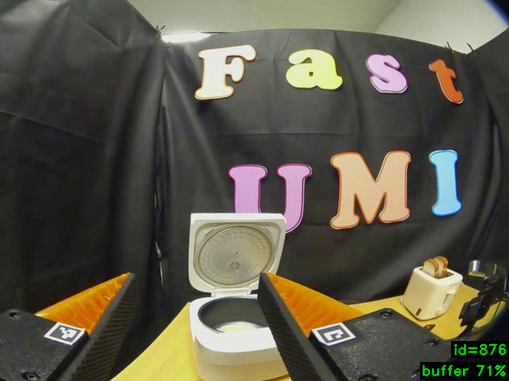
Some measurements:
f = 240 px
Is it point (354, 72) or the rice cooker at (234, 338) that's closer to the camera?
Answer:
the rice cooker at (234, 338)
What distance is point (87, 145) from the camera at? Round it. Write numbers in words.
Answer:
fifty centimetres
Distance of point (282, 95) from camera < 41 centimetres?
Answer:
no
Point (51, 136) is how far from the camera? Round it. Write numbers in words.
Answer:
thirty-six centimetres
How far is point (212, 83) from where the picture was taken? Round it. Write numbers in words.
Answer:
ninety-five centimetres
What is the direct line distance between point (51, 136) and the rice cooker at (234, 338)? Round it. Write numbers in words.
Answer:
fifty-eight centimetres
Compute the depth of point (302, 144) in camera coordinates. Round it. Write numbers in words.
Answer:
eighty-seven centimetres
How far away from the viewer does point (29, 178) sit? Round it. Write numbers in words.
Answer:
thirty-one centimetres
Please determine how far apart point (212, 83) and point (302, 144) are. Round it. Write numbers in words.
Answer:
fifty centimetres
